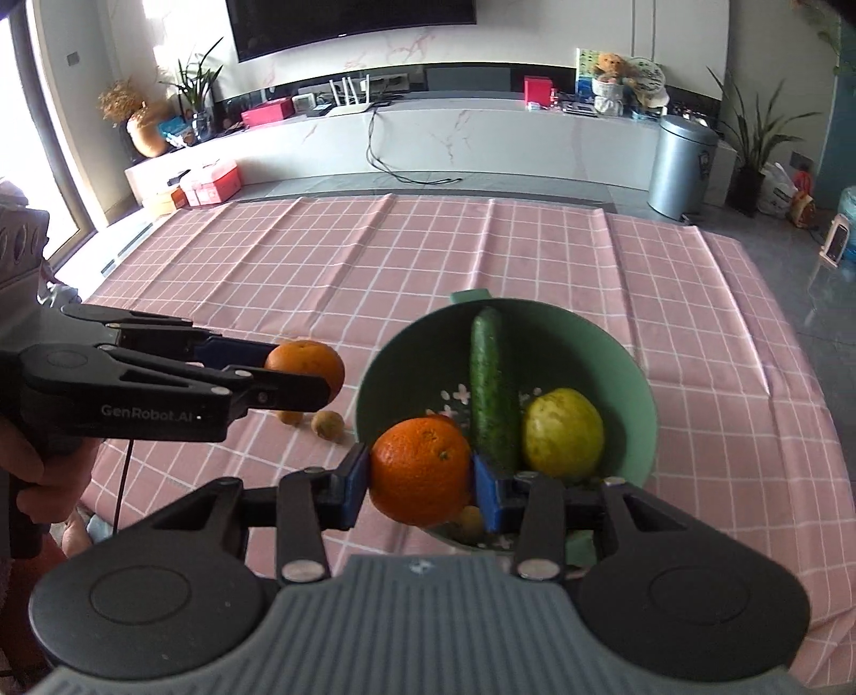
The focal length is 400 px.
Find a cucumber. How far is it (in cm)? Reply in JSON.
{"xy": [495, 423], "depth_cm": 26.6}
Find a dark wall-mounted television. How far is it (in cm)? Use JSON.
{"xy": [277, 35], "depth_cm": 135.9}
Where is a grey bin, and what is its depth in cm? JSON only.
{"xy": [688, 146], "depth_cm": 106.9}
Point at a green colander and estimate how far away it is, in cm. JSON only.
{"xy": [420, 372], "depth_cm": 31.2}
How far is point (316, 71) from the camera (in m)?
1.59
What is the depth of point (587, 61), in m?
1.29
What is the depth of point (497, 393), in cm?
27.2
